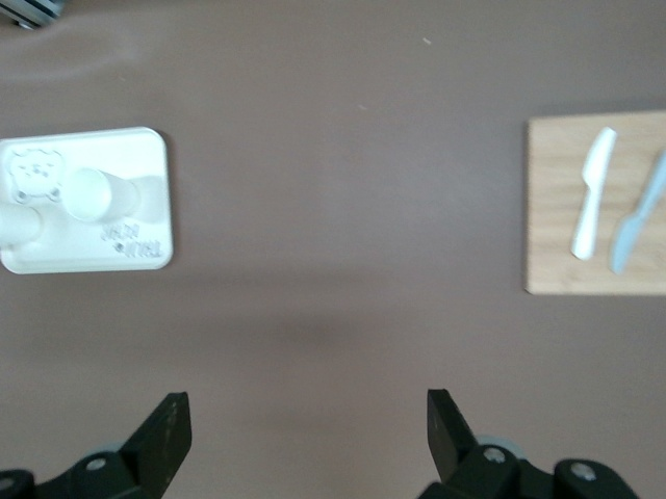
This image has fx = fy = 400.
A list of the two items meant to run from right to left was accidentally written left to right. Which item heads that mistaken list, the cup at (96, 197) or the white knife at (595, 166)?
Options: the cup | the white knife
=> the cup
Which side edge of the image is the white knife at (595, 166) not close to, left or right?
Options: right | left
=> left
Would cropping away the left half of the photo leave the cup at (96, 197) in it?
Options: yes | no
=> no
